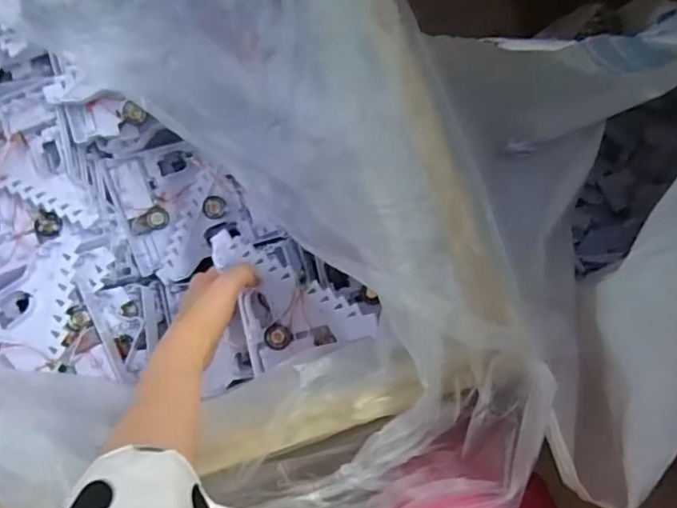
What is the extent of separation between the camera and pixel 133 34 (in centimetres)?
52.5

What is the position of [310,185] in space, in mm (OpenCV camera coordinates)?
(-23, -56, 474)

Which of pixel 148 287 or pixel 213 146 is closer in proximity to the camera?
pixel 213 146

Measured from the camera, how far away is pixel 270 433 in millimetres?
447

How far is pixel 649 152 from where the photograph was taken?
2.279 feet

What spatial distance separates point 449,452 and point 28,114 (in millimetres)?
536

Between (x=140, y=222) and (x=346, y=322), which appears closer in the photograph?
(x=346, y=322)

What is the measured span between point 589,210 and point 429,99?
38.6 cm

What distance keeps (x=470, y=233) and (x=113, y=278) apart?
406mm

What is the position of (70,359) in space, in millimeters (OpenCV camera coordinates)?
(-253, 100, 561)

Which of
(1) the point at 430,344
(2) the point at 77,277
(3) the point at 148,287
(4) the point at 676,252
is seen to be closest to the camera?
(4) the point at 676,252

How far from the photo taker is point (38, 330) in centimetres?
56.1

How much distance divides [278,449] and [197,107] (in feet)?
0.984

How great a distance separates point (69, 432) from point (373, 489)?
232mm

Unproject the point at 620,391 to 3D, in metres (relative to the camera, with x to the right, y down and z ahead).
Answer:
(0.192, 0.094, 0.386)

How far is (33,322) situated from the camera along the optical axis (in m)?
0.564

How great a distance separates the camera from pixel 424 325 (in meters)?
0.421

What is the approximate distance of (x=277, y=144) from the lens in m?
0.482

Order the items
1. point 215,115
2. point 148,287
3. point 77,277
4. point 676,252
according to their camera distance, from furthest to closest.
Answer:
point 148,287
point 77,277
point 215,115
point 676,252

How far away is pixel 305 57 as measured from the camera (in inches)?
18.26

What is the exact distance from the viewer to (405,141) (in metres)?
0.432

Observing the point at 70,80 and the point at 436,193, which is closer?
the point at 436,193

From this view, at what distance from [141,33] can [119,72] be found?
0.052m
